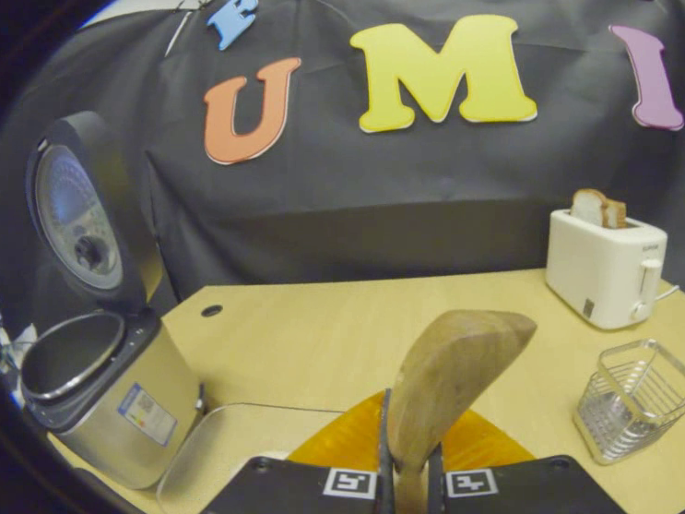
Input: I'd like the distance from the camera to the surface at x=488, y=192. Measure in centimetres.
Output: ~53.2 centimeters
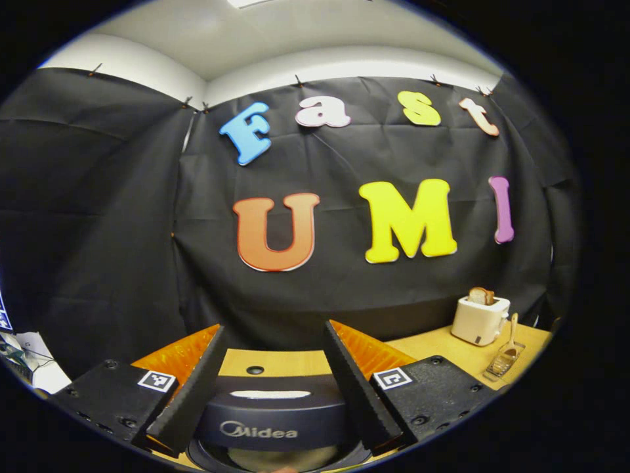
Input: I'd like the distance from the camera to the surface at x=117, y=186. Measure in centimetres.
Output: ~47.0 centimeters
